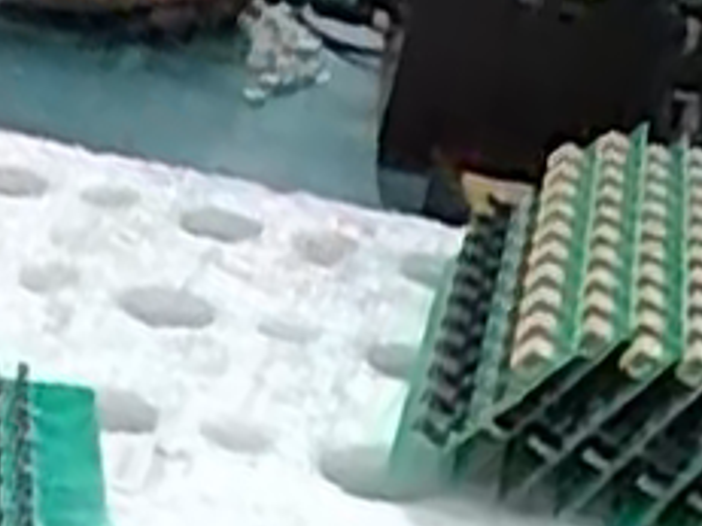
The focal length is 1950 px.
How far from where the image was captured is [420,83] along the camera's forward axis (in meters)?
0.90

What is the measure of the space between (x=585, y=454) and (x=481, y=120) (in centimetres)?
42.4

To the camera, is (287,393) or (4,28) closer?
(287,393)

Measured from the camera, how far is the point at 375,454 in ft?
1.61

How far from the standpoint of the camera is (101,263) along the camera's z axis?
1.867ft

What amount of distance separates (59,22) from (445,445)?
1.367 ft

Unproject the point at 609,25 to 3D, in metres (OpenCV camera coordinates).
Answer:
(0.095, -0.088, 0.733)

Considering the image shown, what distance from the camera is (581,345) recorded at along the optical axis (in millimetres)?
470

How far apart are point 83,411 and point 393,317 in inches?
4.70

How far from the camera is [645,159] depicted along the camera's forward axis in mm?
570

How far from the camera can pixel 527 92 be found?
0.83 meters

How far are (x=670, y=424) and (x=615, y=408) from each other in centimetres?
1.3

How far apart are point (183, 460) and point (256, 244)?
0.14 meters

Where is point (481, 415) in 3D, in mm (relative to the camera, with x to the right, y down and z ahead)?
(31, 36, 475)

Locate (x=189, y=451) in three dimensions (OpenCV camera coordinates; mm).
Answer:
(-40, 47, 485)

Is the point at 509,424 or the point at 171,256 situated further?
the point at 171,256

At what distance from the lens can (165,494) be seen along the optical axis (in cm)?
46.7

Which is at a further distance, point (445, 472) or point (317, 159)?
point (317, 159)

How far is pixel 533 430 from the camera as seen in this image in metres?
0.48

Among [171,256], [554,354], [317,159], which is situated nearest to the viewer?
[554,354]

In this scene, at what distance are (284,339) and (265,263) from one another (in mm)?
62

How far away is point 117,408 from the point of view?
0.50 meters

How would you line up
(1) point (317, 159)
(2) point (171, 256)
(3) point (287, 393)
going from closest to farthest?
(3) point (287, 393) < (2) point (171, 256) < (1) point (317, 159)
